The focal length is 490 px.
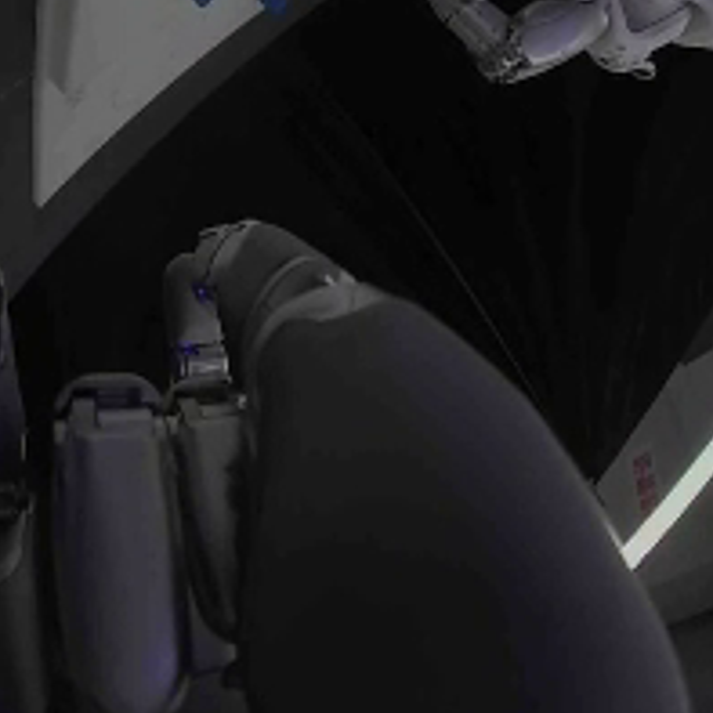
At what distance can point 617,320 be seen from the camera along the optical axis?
123.4 cm

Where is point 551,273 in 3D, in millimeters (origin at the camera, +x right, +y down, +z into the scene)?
(469, -159, 1123)

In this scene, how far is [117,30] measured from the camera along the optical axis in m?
0.18

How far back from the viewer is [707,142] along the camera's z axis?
3.371 feet

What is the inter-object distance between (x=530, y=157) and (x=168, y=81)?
0.86 metres

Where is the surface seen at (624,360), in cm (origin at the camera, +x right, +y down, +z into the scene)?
(77.5, 0.6, 130.6)

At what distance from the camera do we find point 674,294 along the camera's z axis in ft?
4.11

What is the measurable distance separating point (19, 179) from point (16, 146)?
0.03 metres

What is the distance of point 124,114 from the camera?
0.29 metres

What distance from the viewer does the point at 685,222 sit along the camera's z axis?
1.14 m

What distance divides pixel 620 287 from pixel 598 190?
0.25 meters

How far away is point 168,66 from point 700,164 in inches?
50.65

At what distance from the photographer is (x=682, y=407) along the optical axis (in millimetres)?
3428

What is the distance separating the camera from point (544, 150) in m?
0.99

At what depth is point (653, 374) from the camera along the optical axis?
1.37m

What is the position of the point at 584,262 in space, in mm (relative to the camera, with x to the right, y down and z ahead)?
(561, -185, 1129)

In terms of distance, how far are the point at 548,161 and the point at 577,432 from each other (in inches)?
27.03
